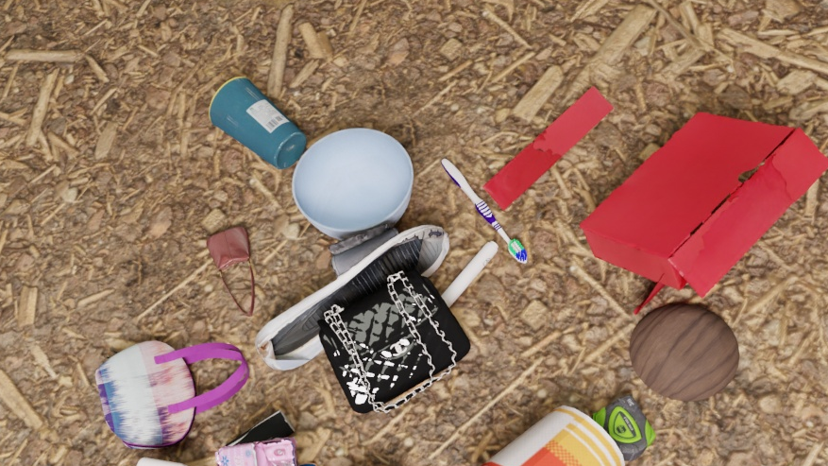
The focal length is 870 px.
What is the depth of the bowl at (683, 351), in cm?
96.6
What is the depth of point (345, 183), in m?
1.05
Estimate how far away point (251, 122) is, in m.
1.12
